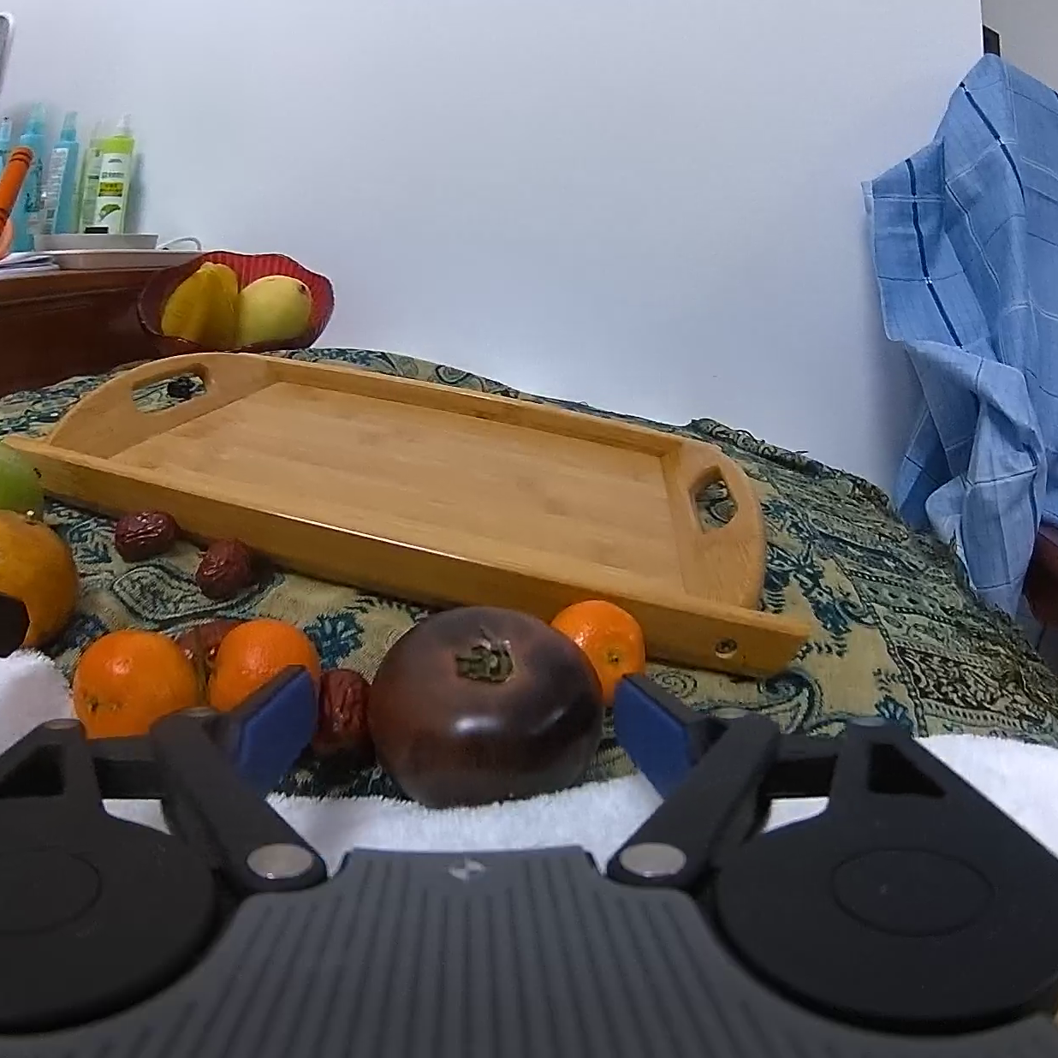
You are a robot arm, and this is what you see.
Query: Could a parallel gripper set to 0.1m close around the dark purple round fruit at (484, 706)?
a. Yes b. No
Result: a
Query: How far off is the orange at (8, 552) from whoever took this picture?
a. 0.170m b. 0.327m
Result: a
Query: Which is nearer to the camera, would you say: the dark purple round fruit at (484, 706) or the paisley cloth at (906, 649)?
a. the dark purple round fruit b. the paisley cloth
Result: a
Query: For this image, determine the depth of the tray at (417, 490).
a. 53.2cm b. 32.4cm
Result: b
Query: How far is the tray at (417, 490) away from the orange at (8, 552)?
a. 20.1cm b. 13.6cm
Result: a
